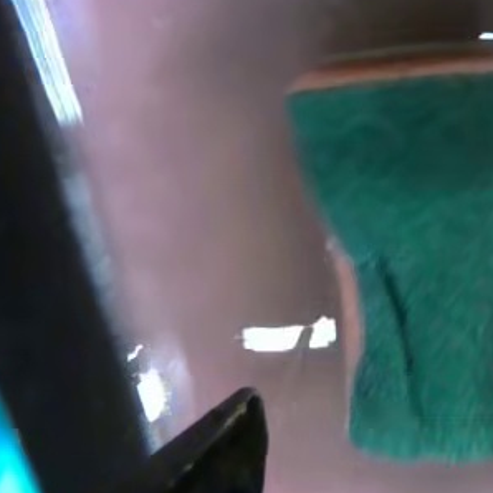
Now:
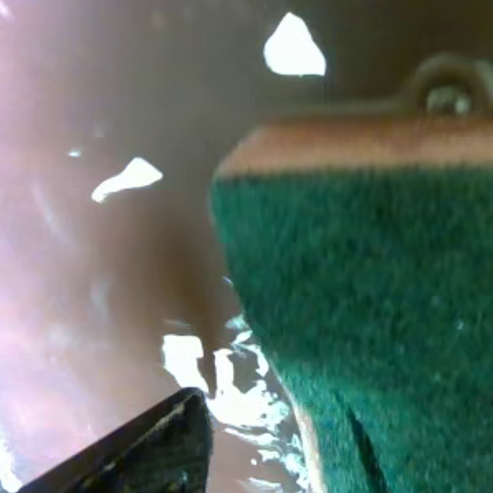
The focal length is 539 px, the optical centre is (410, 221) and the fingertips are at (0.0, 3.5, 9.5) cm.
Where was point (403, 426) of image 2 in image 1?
[414, 255]
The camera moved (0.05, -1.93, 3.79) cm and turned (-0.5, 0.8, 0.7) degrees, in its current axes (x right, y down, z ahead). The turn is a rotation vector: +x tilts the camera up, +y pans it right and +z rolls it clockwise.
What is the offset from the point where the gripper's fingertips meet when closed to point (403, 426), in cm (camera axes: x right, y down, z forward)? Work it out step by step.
Same point in image 1: (414, 255)
Lens distortion: small
Corrected for the turn = (414, 255) rotated by (0.5, -0.8, -0.7) degrees = (407, 250)
Shift in y = 250 - 426 = -176 px
Pixels from centre = 250 - 221 = 29 px
Depth = (focal length * move down - pixels from centre * move ahead) / shift = (539 * (-1.93) - 29 * 3.79) / (-176) = (-1040.27 - 109.91) / (-176) = -1150.18 / (-176) = 6.5 cm
Right of the camera = (x - centre x) * depth / focal length = (403 - 410) * 6.5 / 539 = -0.1 cm
Down from the camera = (y - centre y) * depth / focal length = (426 - 221) * 6.5 / 539 = 2.5 cm
From the fingertips = (right, down, depth) - fingertips = (-0.1, 2.5, 6.5) - (0.0, 3.5, 9.5) = (-0.1, -1.0, -3.0) cm
Would closing now pinch that exact spot? no
